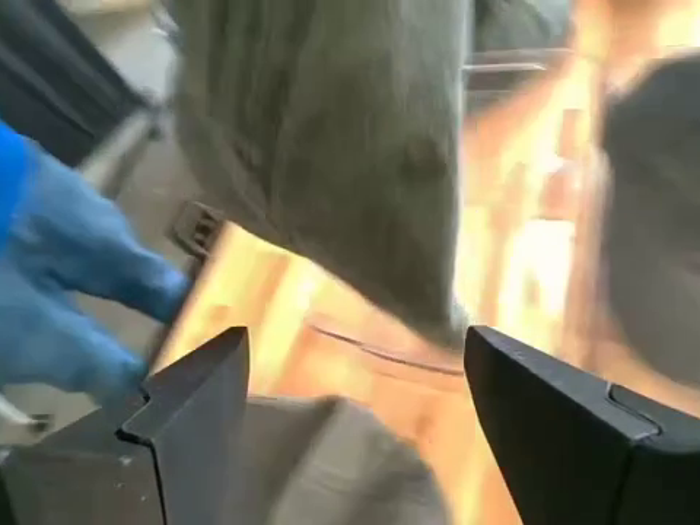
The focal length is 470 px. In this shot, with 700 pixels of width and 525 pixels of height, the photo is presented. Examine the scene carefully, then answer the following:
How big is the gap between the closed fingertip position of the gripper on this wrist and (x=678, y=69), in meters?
0.24

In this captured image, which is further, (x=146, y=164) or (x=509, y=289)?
(x=146, y=164)

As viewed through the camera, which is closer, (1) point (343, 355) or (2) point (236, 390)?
(2) point (236, 390)

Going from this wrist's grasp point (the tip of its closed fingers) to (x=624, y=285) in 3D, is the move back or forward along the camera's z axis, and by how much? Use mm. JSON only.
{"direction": "forward", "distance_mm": 213}

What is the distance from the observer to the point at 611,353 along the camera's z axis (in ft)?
1.13

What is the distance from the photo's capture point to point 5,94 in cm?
189.1

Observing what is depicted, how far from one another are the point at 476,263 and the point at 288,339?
0.597 ft

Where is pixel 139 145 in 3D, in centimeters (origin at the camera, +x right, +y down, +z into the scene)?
(-106.5, -59.3, 229.9)

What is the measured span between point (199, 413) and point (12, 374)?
0.88 metres

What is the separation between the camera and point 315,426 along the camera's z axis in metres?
0.32

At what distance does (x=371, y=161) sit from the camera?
0.11 metres

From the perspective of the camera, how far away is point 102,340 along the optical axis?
35.34 inches

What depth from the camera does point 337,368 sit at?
0.41 m

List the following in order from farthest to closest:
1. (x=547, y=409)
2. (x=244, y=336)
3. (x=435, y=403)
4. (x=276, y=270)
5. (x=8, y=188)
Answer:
(x=8, y=188)
(x=276, y=270)
(x=435, y=403)
(x=244, y=336)
(x=547, y=409)

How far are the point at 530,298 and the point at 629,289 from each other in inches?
3.03

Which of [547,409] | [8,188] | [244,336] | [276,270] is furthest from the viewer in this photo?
[8,188]

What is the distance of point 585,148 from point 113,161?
7.761ft

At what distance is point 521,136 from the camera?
472 millimetres

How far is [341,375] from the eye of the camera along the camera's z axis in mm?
400

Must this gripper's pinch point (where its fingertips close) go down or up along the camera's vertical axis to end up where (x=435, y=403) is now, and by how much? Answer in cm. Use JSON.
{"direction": "down", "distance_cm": 9.0}

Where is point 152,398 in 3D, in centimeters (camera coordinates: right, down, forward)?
(-2.9, 2.0, 6.6)

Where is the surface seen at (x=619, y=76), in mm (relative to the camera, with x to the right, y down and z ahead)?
(264, -183, 475)

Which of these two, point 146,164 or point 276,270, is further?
point 146,164

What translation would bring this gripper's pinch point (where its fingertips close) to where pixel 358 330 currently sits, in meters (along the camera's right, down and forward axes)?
(0.003, 0.042, 0.308)

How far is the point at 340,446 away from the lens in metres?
0.31

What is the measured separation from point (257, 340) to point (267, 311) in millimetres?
31

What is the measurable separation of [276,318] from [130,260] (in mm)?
579
